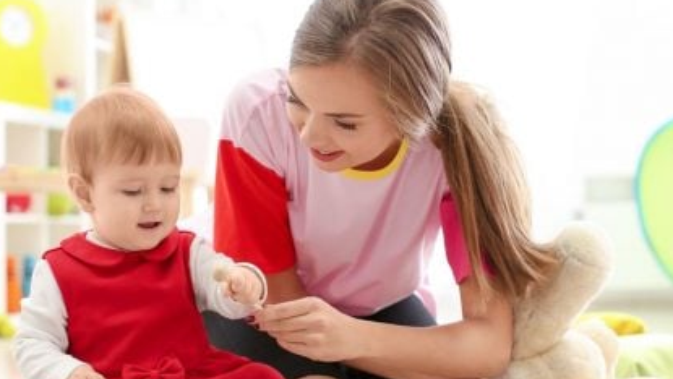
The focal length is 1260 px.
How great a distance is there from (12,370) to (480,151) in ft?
5.28

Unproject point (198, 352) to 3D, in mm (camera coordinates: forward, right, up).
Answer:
(1377, -151, -179)

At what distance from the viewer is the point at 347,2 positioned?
1.33 m

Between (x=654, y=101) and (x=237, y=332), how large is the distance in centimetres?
311

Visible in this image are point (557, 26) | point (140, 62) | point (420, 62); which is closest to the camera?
point (420, 62)

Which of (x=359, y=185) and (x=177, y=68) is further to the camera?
(x=177, y=68)

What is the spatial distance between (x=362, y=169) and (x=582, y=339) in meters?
0.35

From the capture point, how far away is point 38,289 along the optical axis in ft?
4.45

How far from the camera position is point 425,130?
4.52 feet

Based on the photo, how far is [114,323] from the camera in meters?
1.34

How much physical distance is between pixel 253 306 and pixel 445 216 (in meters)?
0.31

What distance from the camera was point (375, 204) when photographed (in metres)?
1.52

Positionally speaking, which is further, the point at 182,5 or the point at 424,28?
the point at 182,5

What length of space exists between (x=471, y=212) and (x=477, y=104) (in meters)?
0.13

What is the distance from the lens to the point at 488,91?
152 centimetres

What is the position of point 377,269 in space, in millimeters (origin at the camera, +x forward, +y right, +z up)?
(1579, 51, -100)

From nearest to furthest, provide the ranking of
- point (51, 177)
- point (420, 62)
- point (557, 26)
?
point (420, 62) → point (51, 177) → point (557, 26)

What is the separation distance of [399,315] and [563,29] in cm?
295

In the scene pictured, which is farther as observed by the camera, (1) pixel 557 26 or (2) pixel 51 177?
(1) pixel 557 26

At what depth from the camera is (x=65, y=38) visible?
456 centimetres

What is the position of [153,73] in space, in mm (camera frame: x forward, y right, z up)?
(3390, -493, 312)

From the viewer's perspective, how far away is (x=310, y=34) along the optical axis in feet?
4.34

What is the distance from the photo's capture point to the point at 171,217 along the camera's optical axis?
1.36 m
